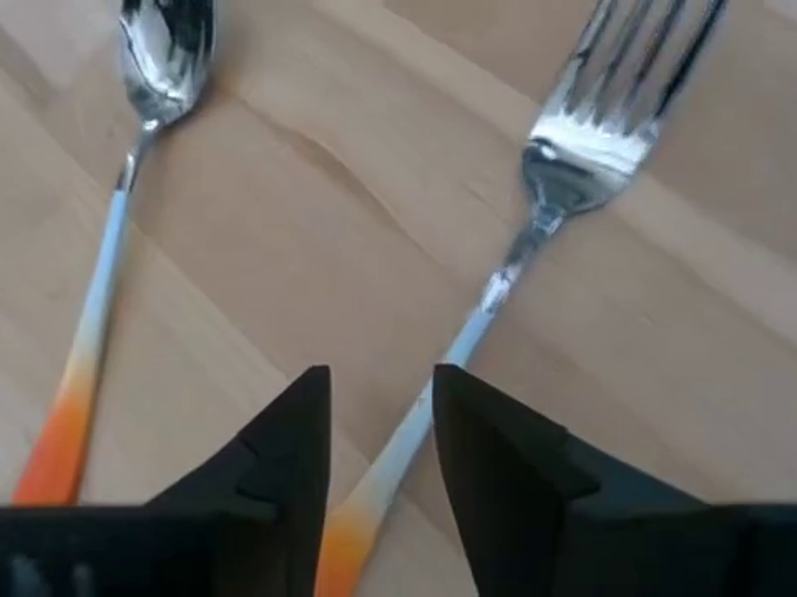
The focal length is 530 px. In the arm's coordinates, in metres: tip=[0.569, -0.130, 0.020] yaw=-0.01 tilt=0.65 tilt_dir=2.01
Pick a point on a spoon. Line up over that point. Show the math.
Spoon: at (125, 199)
Where the gripper would land: (397, 391)
Offset right in the image ≈ -0.074 m
Offset up in the image ≈ 0.052 m
Image right, in the arm's axes = (cos(yaw), sin(yaw)) = (cos(-0.01), sin(-0.01)) = (1.000, -0.010)
Image up, in the arm's axes = (-sin(yaw), cos(yaw)) = (0.010, 1.000)
Move = offset right × image right + offset up × image up = -0.074 × (1.000, -0.010) + 0.052 × (0.010, 1.000) = (-0.073, 0.053) m
New position = tip + move = (0.569, -0.130) + (-0.073, 0.053) = (0.496, -0.077) m
Length of the move = √((-0.073)² + 0.053²) = 0.090 m
Already lined up (within 0.02 m)? 0.090 ≥ 0.02, so no
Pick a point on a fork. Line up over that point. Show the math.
Fork: at (572, 184)
Where the gripper would land: (397, 391)
Offset right in the image ≈ 0.040 m
Offset up in the image ≈ 0.043 m
Image right, in the arm's axes = (cos(yaw), sin(yaw)) = (cos(-0.01), sin(-0.01)) = (1.000, -0.010)
Image up, in the arm's axes = (-sin(yaw), cos(yaw)) = (0.010, 1.000)
Move = offset right × image right + offset up × image up = 0.040 × (1.000, -0.010) + 0.043 × (0.010, 1.000) = (0.040, 0.043) m
New position = tip + move = (0.569, -0.130) + (0.040, 0.043) = (0.609, -0.087) m
Length of the move = √(0.040² + 0.043²) = 0.059 m
Already lined up (within 0.02 m)? 0.059 ≥ 0.02, so no
